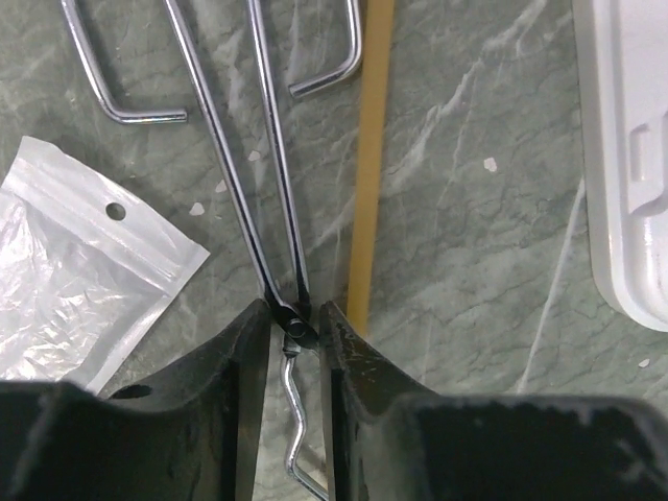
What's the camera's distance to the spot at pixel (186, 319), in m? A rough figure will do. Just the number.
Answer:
0.15
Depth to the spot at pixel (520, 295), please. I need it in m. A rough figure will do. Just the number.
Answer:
0.16
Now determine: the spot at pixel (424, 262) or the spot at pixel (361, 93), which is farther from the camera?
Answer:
spot at pixel (424, 262)
